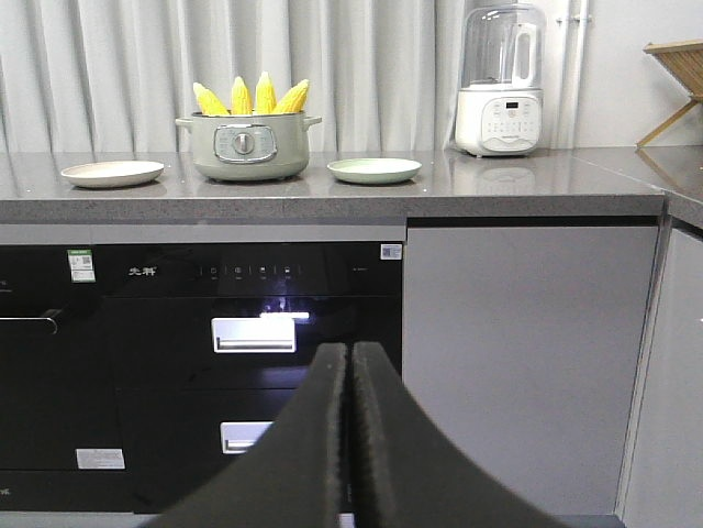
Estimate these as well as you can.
Query: does the pot at 246,147 exceed 2000 millimeters in distance from the camera
Result: no
Query: Between the spot at pixel 166,53 and the corn at 265,99, which is at greater depth?
Result: The spot at pixel 166,53 is the farther one.
Query: I need to know: is the spot at pixel 320,75 nearer the camera than the spot at pixel 612,509 is?
Result: no
Query: Q: distance between the white blender at 501,81 and the corn at 265,99?
Result: Best guess: 622 millimeters.
Query: Which is closer to where the photo was taken from, the spot at pixel 162,388 or the white blender at 501,81?
Result: Closer: the spot at pixel 162,388
Query: How far off is the spot at pixel 554,404 from whoever took this picture?
Result: 1125 millimeters from the camera.
Query: How much is the distance from the pot at 246,147 to the spot at pixel 166,53?
Result: The distance is about 686 millimeters.
